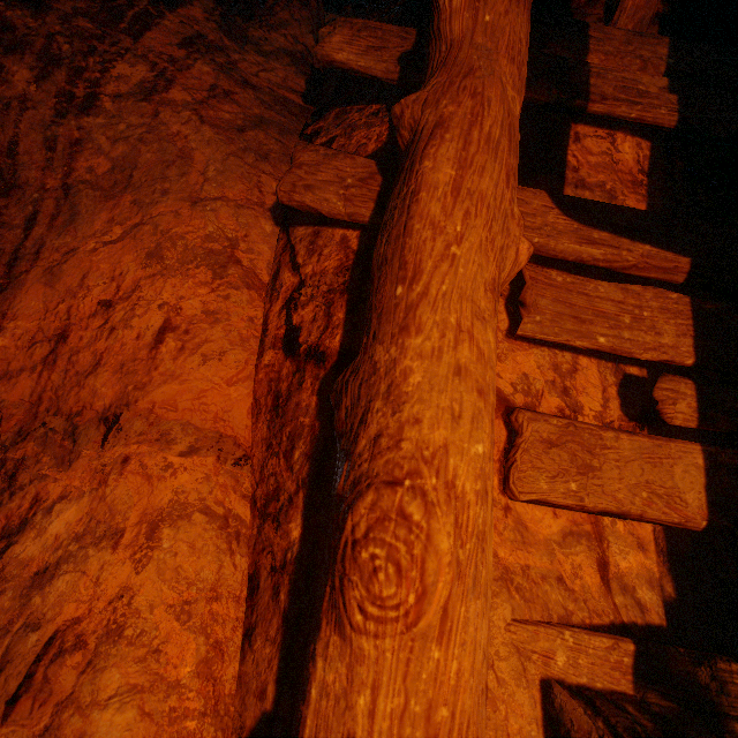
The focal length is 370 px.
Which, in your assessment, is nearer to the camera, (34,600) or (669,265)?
(34,600)

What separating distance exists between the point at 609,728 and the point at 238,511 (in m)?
1.05

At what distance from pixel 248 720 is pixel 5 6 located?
289 cm

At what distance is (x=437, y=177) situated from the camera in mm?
813

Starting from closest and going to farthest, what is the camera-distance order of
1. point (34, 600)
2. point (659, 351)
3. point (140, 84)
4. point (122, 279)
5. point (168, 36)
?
point (34, 600) → point (659, 351) → point (122, 279) → point (140, 84) → point (168, 36)

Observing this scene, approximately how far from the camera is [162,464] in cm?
108

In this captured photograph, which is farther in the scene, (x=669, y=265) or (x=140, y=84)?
(x=140, y=84)

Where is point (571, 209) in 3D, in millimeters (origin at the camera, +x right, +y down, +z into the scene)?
(698, -551, 1273)

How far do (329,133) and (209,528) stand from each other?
170 cm

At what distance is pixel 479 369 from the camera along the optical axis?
2.42 feet

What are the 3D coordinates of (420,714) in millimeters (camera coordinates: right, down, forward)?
(77, 515, 551)

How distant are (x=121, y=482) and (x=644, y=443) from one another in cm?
151

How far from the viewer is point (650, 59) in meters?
1.55

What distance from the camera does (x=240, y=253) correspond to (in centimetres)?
142

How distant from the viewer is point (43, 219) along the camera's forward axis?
1.50 meters

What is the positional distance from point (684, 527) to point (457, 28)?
1507mm

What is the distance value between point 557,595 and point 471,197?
1030mm

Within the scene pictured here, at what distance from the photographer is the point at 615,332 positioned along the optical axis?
1160 mm

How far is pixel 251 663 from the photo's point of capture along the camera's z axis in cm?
92

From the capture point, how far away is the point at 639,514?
3.31 feet

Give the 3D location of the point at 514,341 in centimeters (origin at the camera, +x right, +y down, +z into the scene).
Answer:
(49, -9, 124)

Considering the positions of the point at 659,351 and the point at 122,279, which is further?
the point at 122,279

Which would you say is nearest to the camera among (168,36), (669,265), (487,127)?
(487,127)
